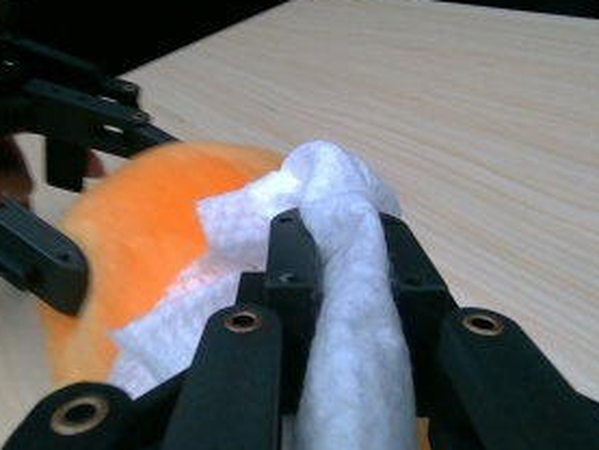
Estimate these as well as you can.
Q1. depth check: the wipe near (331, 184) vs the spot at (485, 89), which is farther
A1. spot at (485, 89)

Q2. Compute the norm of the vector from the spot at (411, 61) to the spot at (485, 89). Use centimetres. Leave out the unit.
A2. 8.2

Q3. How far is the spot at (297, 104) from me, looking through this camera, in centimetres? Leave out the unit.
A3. 38.3

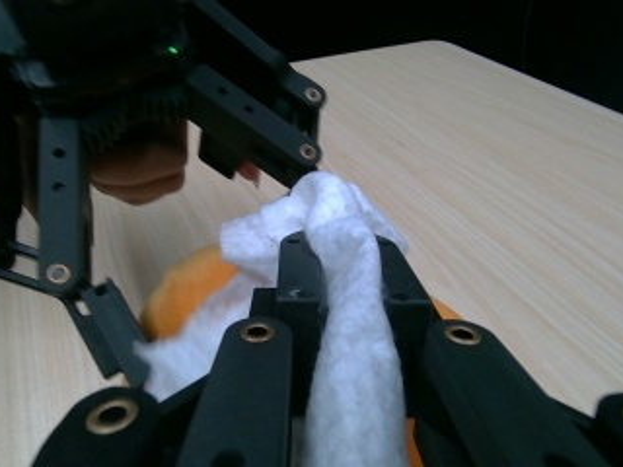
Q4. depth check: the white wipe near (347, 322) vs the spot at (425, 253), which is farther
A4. spot at (425, 253)

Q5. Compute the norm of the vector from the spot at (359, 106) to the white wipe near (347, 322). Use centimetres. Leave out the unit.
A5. 40.5

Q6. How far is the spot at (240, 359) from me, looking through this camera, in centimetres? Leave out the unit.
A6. 6.4

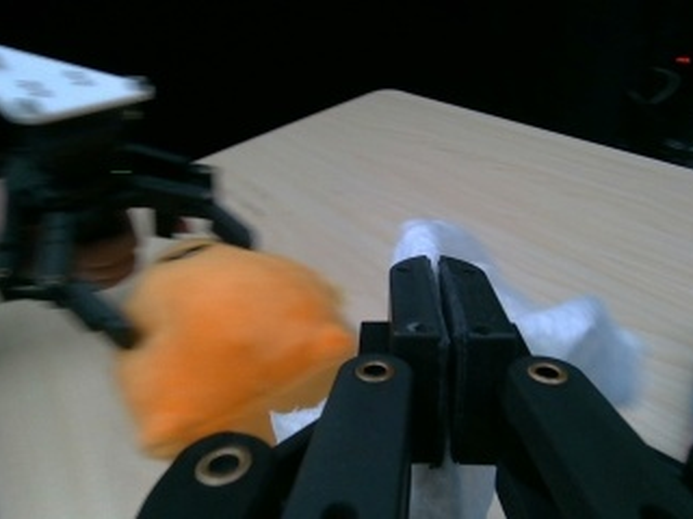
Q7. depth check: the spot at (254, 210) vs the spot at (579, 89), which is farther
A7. spot at (579, 89)

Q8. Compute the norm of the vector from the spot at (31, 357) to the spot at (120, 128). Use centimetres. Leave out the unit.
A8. 21.5

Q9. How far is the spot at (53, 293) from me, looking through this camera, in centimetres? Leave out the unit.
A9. 23.6

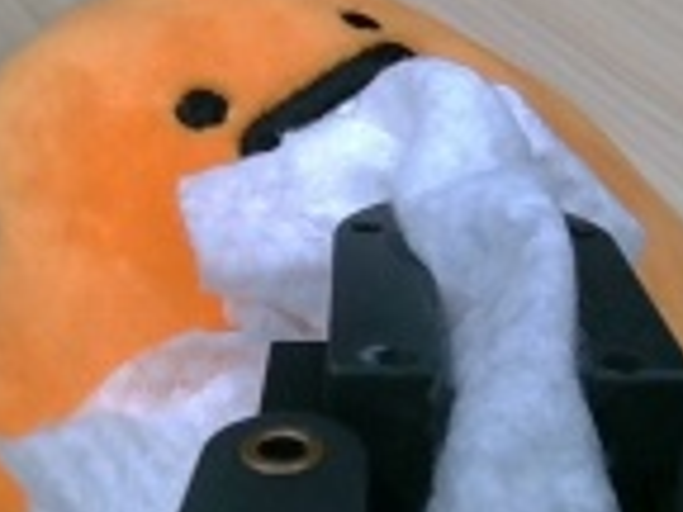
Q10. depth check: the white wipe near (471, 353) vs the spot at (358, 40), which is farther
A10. spot at (358, 40)

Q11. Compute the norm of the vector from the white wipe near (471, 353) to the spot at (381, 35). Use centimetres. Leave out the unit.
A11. 7.5

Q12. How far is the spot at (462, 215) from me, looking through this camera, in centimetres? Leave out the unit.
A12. 9.5

